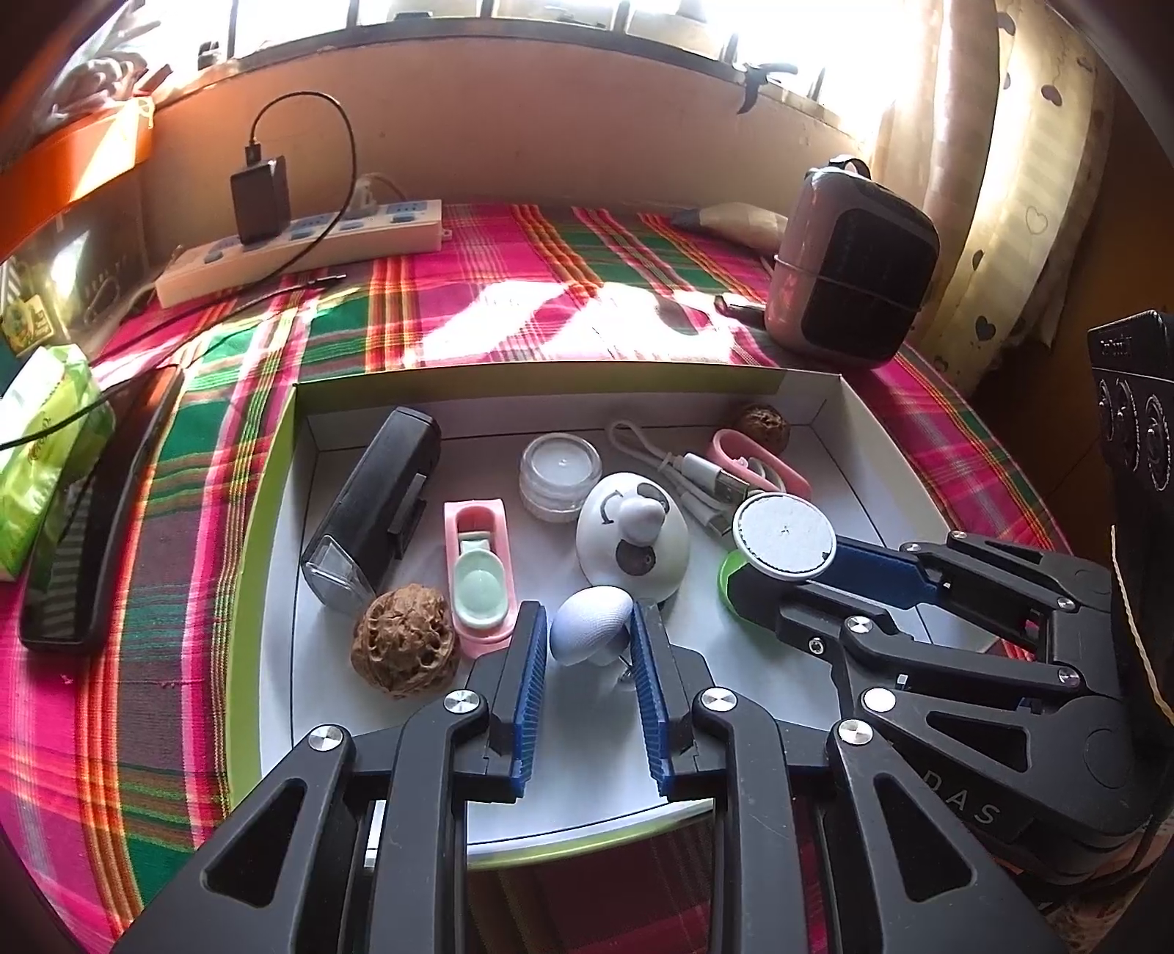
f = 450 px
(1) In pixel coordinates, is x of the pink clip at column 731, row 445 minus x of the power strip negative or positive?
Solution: positive
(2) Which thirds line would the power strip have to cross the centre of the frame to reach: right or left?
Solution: right
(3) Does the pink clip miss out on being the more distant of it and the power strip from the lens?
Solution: yes
